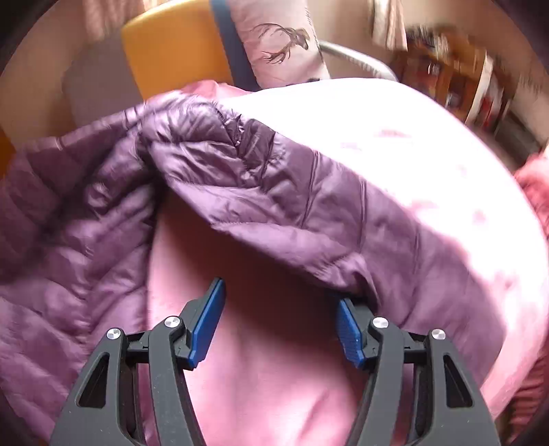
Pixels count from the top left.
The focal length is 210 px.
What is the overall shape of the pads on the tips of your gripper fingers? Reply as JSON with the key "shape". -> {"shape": "rectangular"}
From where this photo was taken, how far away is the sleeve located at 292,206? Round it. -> 11 cm
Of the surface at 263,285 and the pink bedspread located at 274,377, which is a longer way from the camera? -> the surface at 263,285
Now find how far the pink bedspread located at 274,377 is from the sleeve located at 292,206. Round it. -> 9 cm
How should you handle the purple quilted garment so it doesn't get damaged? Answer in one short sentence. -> Pinch a fold of the fabric gently and lift it slowly so the thin shell doesn't snag or tear.
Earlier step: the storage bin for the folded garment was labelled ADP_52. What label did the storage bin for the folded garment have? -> ADP_52
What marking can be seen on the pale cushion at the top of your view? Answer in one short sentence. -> It has a brown animal print that looks like a deer with antlers.
